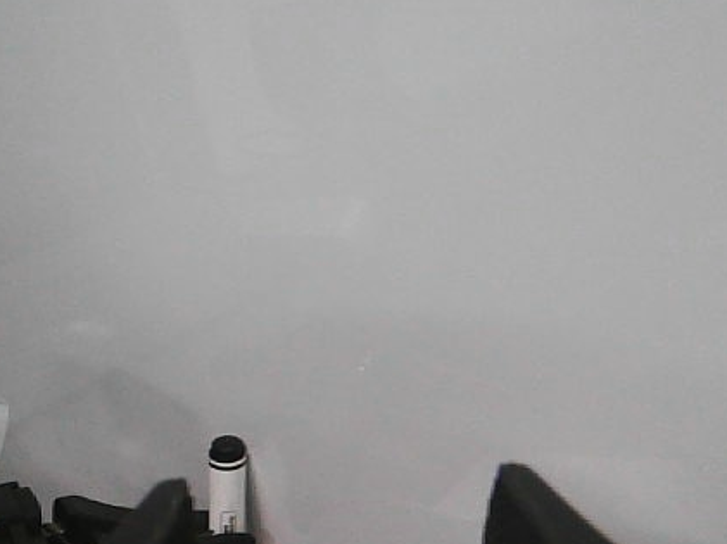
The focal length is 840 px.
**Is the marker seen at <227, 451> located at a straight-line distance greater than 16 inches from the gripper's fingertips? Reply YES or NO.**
NO

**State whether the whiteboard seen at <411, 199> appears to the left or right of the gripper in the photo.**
right

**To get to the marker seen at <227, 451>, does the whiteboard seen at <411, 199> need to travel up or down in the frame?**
down

